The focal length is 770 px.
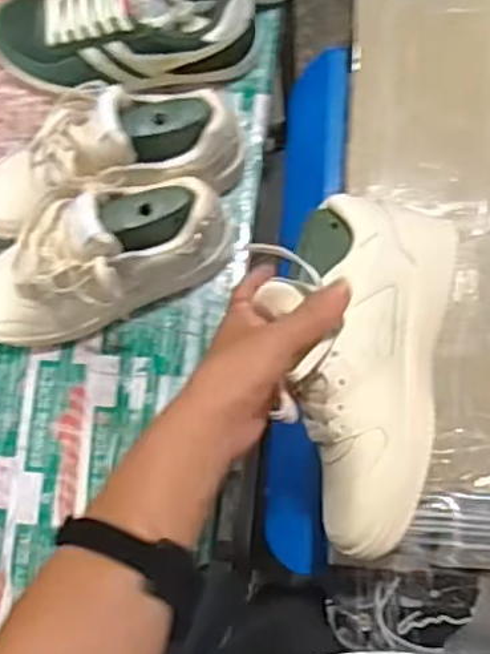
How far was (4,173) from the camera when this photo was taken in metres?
0.719

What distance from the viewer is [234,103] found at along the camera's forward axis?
0.774 meters

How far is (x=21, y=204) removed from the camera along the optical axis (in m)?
0.714

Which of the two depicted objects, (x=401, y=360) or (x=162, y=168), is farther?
(x=162, y=168)

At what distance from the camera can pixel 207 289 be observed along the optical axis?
2.456 ft

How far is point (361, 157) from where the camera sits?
0.684 m

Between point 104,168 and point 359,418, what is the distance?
0.307 meters

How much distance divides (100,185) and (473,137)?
0.318 meters

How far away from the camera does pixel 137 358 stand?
740mm

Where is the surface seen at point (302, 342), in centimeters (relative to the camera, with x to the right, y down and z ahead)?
(3.8, 1.0, 51.3)

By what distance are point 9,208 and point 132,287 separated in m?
0.145

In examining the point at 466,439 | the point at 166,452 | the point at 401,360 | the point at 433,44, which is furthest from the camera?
the point at 433,44

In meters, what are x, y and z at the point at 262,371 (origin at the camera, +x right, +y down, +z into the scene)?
(0.011, 0.029, 0.507)

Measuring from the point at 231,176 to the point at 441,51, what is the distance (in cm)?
21.1

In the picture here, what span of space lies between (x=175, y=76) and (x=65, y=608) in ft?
1.731

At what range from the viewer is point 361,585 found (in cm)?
61.3

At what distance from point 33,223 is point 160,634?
398 mm

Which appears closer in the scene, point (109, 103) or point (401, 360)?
point (401, 360)

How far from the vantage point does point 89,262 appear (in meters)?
0.650

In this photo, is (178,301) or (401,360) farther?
(178,301)

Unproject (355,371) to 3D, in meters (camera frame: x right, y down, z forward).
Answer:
(0.076, 0.031, 0.538)

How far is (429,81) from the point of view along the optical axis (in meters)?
0.687

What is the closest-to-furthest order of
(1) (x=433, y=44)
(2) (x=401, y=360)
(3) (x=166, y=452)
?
(3) (x=166, y=452), (2) (x=401, y=360), (1) (x=433, y=44)
